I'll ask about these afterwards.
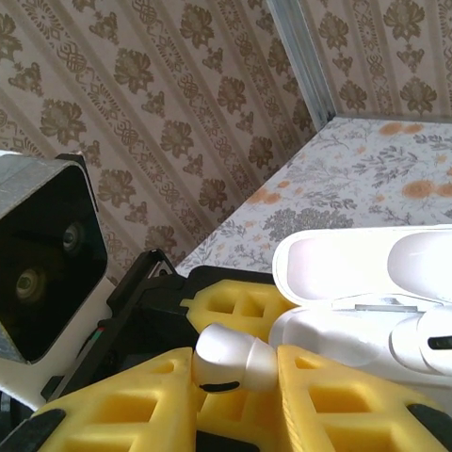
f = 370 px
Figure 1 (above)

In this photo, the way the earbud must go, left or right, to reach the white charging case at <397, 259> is right.
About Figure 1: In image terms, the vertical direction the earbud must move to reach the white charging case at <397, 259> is up.
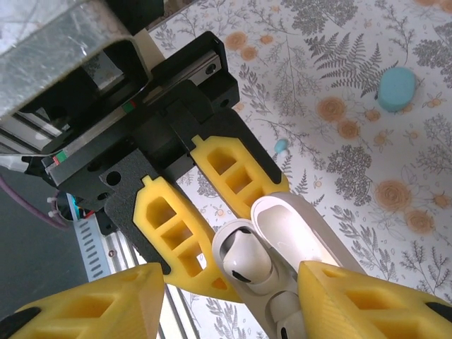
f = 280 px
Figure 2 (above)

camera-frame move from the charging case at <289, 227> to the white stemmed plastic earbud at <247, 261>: 1.4 centimeters to the left, 1.2 centimeters down and 0.2 centimeters forward
